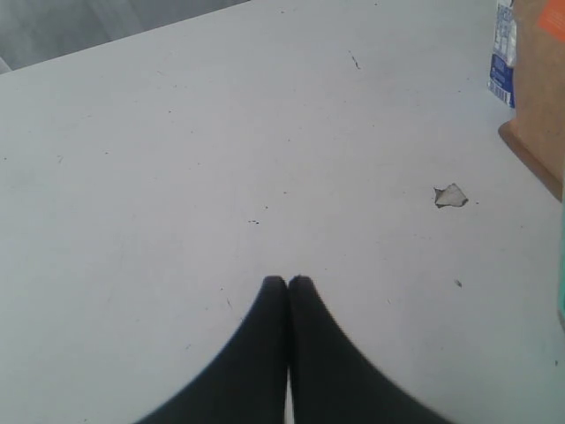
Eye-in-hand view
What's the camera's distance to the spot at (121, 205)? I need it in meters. Approximately 0.364 meters.
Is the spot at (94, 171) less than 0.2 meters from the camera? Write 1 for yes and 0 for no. 0
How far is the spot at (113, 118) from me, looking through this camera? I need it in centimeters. Approximately 47.4 centimeters.
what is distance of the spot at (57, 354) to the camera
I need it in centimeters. Approximately 27.1 centimeters.
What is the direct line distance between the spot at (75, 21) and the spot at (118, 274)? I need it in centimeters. Approximately 45.7 centimeters.
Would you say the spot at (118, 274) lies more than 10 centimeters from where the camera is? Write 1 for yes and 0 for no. 1
